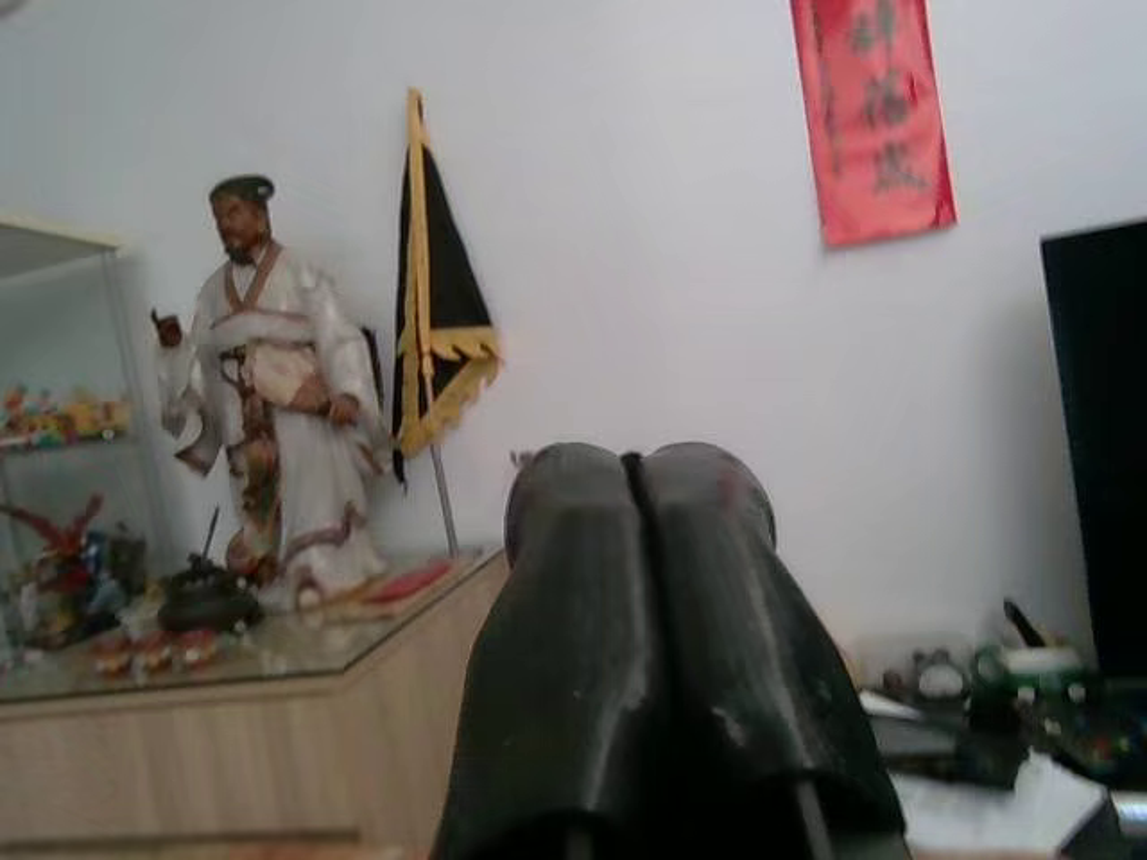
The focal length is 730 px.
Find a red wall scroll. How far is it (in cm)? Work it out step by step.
Position in the image: (873, 111)
Edges: (808, 126), (939, 107)
Size in the image = √((939 - 808)² + (126 - 107)²) = 132 px
Actual size ≈ 19.1 cm
Depth = focal length × actual size / size in the image = 730 × 19.1 / 132 = 105.6 cm
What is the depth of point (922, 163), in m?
1.09
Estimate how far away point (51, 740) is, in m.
0.81
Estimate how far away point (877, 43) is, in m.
1.10
